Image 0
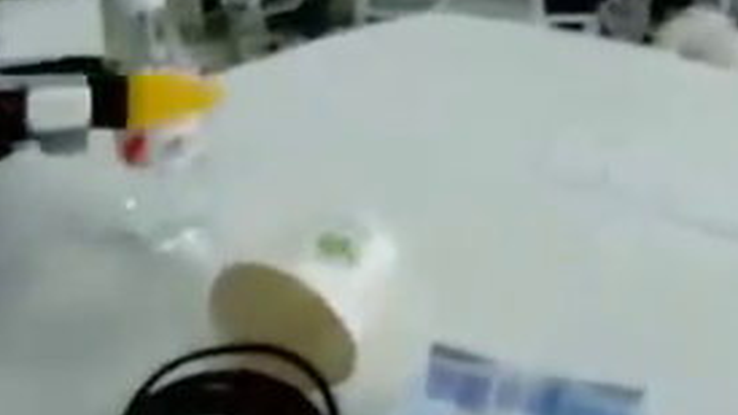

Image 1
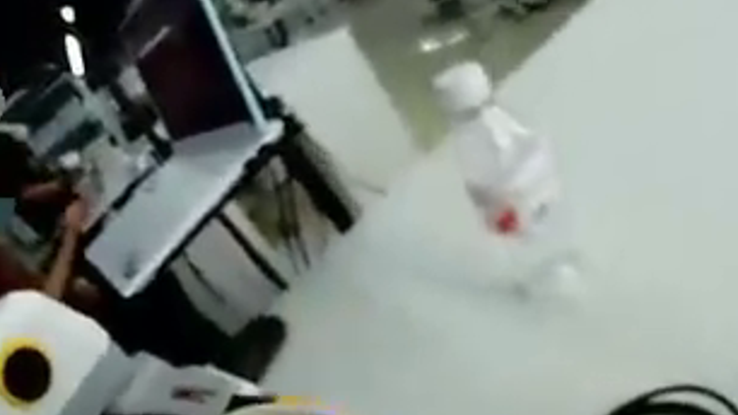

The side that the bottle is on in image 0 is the left.
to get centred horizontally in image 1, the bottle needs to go left.
